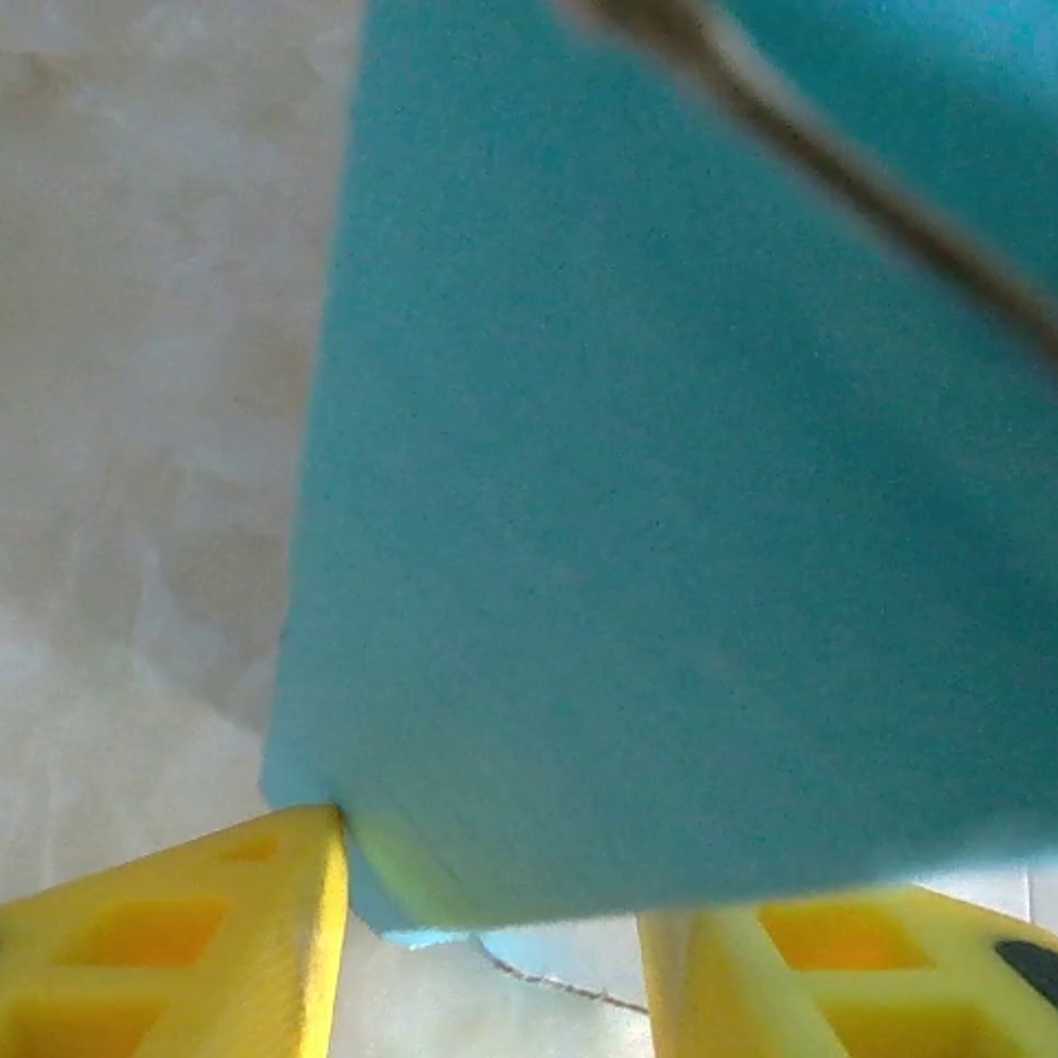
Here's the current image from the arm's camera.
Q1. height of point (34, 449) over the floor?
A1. about 0.0 centimeters

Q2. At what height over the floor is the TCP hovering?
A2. about 5.1 centimeters

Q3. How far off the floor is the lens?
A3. about 14.5 centimeters

